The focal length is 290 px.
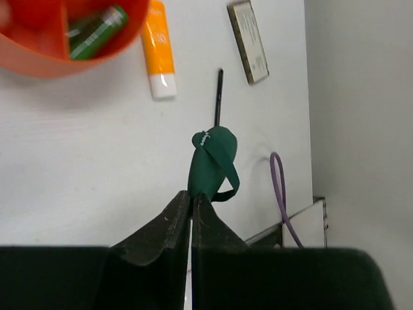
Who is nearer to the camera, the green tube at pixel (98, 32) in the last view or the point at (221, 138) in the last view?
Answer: The point at (221, 138) in the last view.
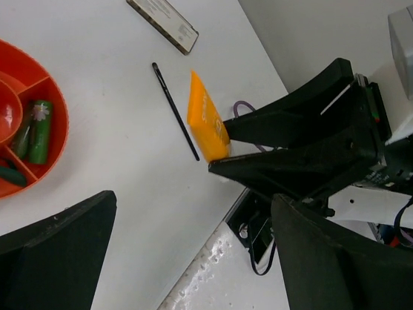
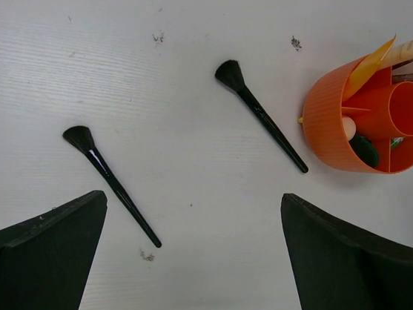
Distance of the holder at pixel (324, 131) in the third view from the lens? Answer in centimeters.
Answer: 35.5cm.
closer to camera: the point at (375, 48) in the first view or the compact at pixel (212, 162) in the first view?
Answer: The compact at pixel (212, 162) in the first view.
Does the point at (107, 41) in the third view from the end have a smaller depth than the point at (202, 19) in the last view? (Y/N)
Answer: Y.
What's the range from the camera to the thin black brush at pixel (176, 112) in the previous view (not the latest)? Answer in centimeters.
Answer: 48.0cm.
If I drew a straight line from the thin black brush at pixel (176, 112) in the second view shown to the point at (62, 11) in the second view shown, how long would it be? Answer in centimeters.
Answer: 20.9cm.
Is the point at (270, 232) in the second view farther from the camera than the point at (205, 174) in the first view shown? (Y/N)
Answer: Y.
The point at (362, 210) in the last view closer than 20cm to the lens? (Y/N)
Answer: N.
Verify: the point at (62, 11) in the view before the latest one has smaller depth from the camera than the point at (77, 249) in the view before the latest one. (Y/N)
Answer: N.
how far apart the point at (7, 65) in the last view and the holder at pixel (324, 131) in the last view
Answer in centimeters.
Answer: 37.0cm.
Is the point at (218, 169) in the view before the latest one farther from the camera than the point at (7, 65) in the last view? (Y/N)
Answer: N.
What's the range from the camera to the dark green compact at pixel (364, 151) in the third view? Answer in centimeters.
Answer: 35.0cm.
